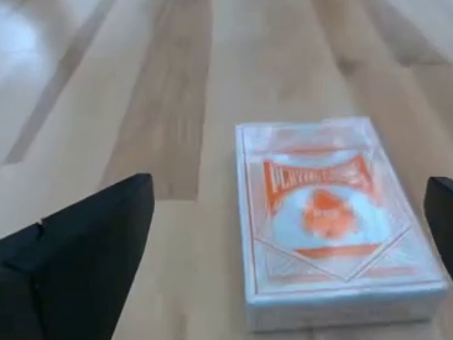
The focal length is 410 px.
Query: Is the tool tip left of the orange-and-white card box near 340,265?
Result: Yes.
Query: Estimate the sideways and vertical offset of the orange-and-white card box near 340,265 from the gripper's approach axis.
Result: Right: 1.9 cm / down: 3.8 cm.
